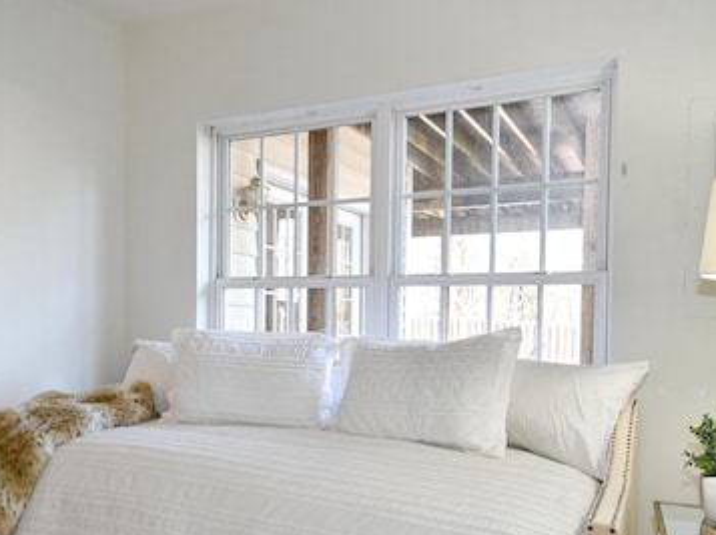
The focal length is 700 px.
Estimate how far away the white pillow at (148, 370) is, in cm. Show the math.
Edges: (166, 341), (158, 413)
True size: about 31.6 cm
Size in pixels = sqrt((166 - 158)^2 + (413 - 341)^2) = 72 px
Distance = focal length * true size / size in pixels = 700 * 31.6 / 72 = 307.2 cm
